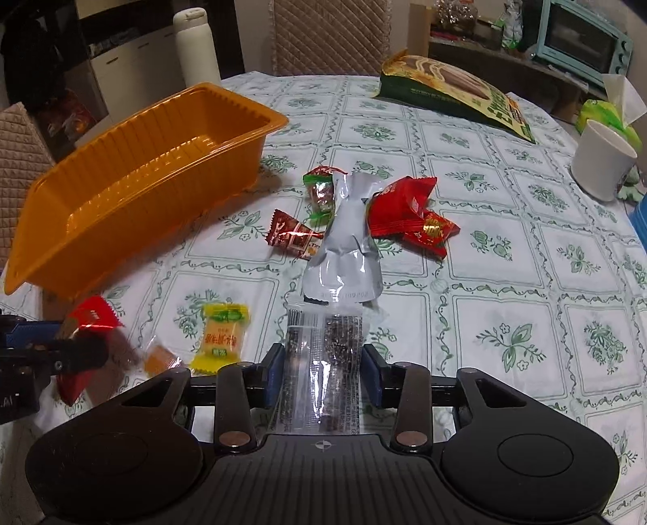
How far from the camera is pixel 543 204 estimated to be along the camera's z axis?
246mm

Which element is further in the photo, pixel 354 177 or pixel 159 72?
pixel 159 72

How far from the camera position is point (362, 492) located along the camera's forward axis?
0.043 metres

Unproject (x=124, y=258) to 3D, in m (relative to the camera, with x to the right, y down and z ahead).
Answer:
(-0.173, -0.018, 0.222)

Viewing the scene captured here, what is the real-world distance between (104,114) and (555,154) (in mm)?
2439

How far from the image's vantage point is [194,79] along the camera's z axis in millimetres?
426

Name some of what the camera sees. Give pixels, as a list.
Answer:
- clear dark-filled packet (323, 363)

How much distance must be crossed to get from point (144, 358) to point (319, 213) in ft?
0.552

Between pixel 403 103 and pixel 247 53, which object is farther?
pixel 247 53

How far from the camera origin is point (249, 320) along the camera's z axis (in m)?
0.186

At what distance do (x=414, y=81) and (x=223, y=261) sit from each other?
0.356 metres

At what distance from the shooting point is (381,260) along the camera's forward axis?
21.0 centimetres

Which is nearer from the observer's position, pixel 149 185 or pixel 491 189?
pixel 149 185

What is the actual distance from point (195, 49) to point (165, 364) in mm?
519

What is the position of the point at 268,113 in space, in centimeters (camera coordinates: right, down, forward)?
(-4.6, -14.0, 22.5)

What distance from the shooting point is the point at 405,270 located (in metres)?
0.205

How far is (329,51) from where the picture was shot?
0.858 metres

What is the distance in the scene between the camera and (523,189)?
10.28 inches
